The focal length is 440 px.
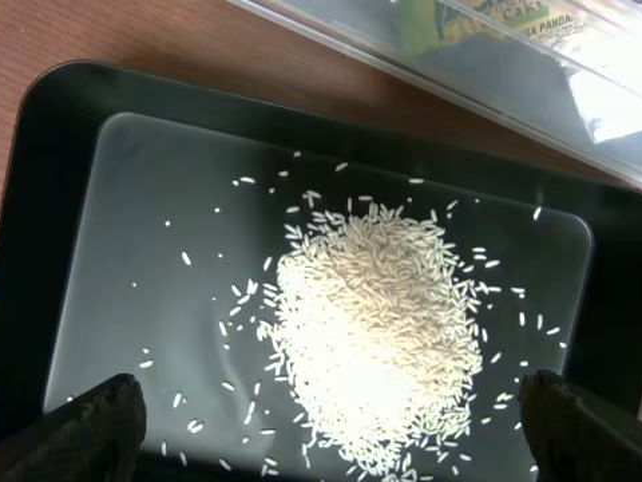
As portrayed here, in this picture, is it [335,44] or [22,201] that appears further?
[335,44]

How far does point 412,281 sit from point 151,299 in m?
0.126

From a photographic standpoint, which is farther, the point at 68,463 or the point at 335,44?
the point at 335,44

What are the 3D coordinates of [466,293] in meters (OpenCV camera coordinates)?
(0.072, 0.026, 0.213)

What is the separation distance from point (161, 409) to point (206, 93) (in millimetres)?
149

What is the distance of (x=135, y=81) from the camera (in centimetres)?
17.4

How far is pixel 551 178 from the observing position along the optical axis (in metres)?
0.185

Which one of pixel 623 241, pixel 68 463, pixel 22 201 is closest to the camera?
pixel 68 463

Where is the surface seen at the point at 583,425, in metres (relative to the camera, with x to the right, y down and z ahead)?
(0.042, 0.029, 0.068)

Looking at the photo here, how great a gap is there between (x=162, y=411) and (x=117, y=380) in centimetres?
13.9

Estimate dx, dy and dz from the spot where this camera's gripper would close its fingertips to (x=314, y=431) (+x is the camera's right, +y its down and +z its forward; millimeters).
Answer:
(-4, 60, 119)

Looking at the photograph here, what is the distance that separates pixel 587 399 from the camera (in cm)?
7.4

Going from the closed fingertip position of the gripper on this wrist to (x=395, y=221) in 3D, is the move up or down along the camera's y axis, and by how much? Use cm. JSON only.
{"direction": "up", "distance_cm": 4.3}

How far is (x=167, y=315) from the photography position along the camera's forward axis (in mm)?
210

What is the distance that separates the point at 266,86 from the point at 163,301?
0.115 metres

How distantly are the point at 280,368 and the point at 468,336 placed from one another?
3.72 inches

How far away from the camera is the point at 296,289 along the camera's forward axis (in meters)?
0.211

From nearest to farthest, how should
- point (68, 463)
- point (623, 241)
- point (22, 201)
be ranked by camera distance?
1. point (68, 463)
2. point (22, 201)
3. point (623, 241)

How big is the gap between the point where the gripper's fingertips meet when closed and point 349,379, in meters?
0.123

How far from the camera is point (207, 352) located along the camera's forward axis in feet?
0.694

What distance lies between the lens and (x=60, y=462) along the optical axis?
0.071 m

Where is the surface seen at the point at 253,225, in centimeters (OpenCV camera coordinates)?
(-3.2, -0.7, 21.0)

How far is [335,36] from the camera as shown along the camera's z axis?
0.674ft

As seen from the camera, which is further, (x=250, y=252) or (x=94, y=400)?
(x=250, y=252)

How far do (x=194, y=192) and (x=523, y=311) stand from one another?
0.564 feet

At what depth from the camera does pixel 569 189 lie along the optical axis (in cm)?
19.1

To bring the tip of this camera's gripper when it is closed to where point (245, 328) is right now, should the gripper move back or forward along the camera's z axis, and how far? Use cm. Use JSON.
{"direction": "forward", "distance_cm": 11.6}
